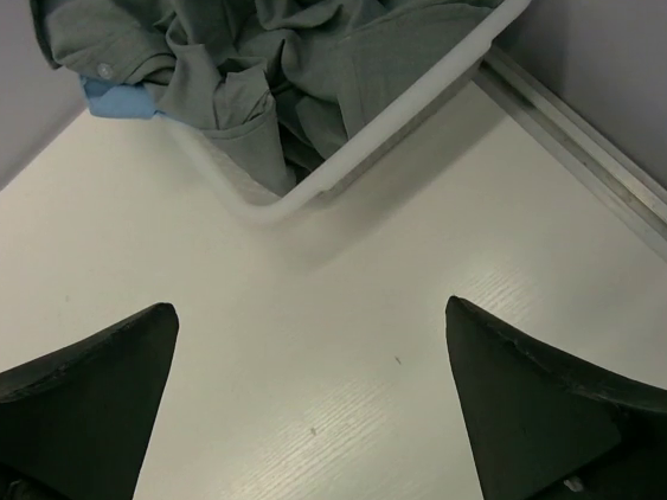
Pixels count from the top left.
**Question:** Camera-to-basket at column 383, row 135 range, in metres?
**Answer:** about 0.311 m

**Question:** What's the distance between point column 609, row 373 and the basket at column 383, row 135, in metres?
**Answer:** about 0.245 m

**Question:** What is the depth value of point column 642, row 69, in metres?
**Answer:** about 0.295 m

**Question:** I want to know how far the grey shirt at column 288, row 34 is from the camera. In metres, please.
**Answer:** about 0.376 m

**Question:** Range to point column 373, row 210, in metres?
**Answer:** about 0.406 m

**Question:** What depth would a depth sensor at the camera report for point column 609, row 373, in metres?
**Answer:** about 0.087 m

**Question:** From the camera, how far is point column 521, row 299, in metres?
**Answer:** about 0.350 m

**Question:** Point column 153, row 193 or point column 454, row 351: which one is farther away from the camera?
**Answer:** point column 153, row 193

